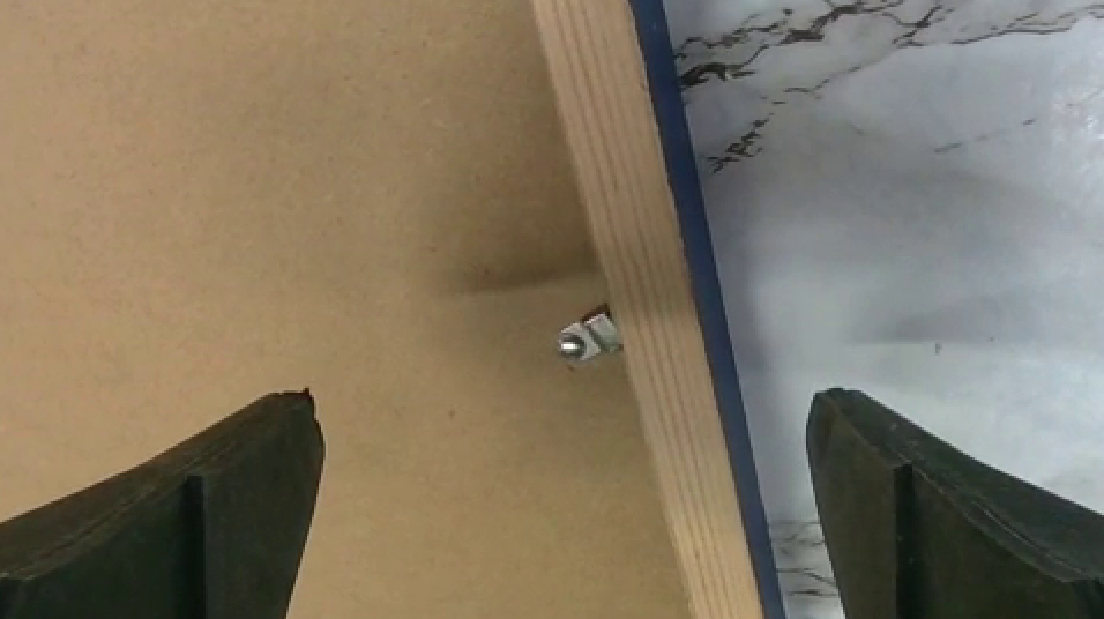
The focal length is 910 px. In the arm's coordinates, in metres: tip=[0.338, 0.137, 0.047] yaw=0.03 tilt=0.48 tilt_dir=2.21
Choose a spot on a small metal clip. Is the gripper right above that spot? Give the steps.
Small metal clip: at (590, 336)
Spot straight below the gripper: (607, 333)
Error right in the picture ≈ -0.003 m
Error up in the picture ≈ -0.002 m
Picture right, in the arm's axes = (cos(yaw), sin(yaw)) = (cos(0.03), sin(0.03)) = (1.000, 0.030)
Picture up, in the arm's axes = (-sin(yaw), cos(yaw)) = (-0.030, 1.000)
Move = error right × picture right + error up × picture up = -0.003 × (1.000, 0.030) + (-0.002) × (-0.030, 1.000) = (-0.003, -0.002) m
New position = tip + move = (0.338, 0.137) + (-0.003, -0.002) = (0.335, 0.135) m
Length of the move = √((-0.003)² + (-0.002)²) = 0.004 m
Lined up (within 0.02 m)? 0.004 < 0.02, so yes
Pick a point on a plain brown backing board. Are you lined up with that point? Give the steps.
Plain brown backing board: at (211, 139)
Spot straight below the gripper: (607, 333)
Error right in the picture ≈ -0.083 m
Error up in the picture ≈ 0.031 m
Picture right, in the arm's axes = (cos(yaw), sin(yaw)) = (cos(0.03), sin(0.03)) = (1.000, 0.030)
Picture up, in the arm's axes = (-sin(yaw), cos(yaw)) = (-0.030, 1.000)
Move = error right × picture right + error up × picture up = -0.083 × (1.000, 0.030) + 0.031 × (-0.030, 1.000) = (-0.084, 0.029) m
New position = tip + move = (0.338, 0.137) + (-0.084, 0.029) = (0.254, 0.166) m
Length of the move = √((-0.084)² + 0.029²) = 0.089 m
Lined up (within 0.02 m)? 0.089 ≥ 0.02, so no
